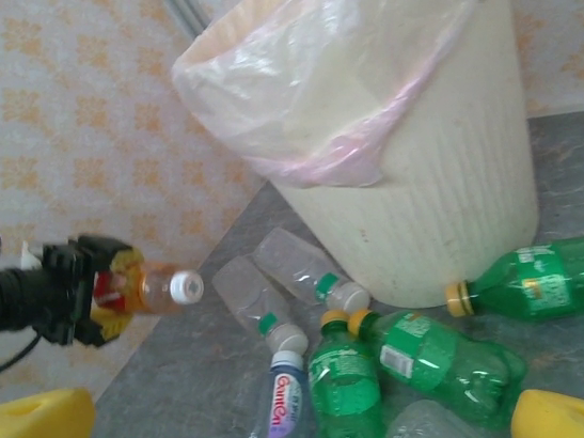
Query: Moving left or right — which one takes the gripper toward the yellow cap near (459, 303)?
a. right b. left
Result: a.
Query: Hey, the gripper's getting a bit close to the green bottle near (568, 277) — which way should it scoot sideways to line up?
a. right b. left
Result: a.
Query: Assess: does a 30 cm forward motion of the gripper take the fingertips past the green bottle?
a. No b. Yes
Result: b.
